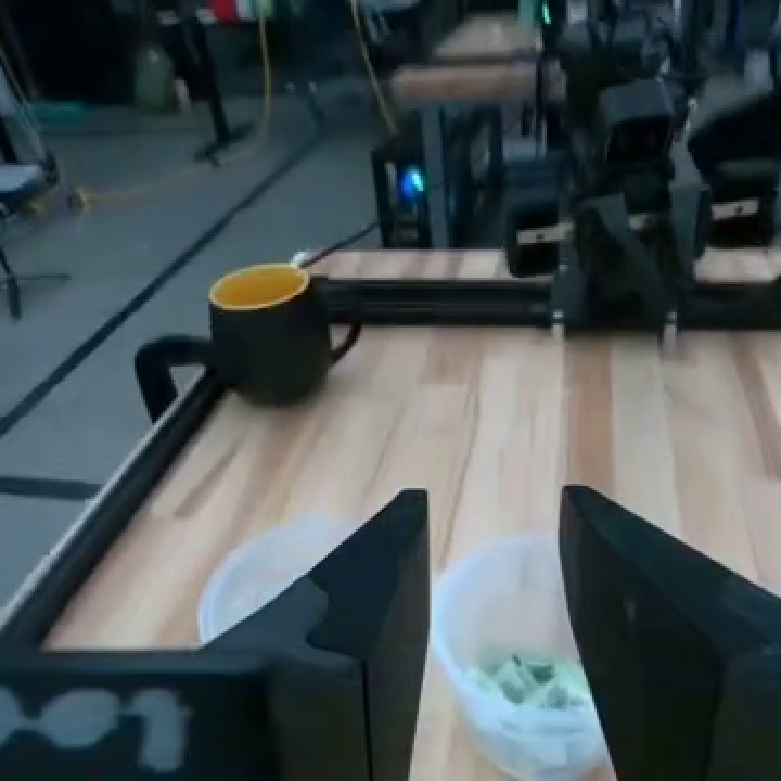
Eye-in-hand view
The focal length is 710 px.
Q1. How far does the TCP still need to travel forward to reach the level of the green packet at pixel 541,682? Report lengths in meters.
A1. 0.211

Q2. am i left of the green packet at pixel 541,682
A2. Yes.

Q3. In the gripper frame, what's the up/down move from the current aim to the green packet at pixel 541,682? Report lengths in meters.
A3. down 0.222

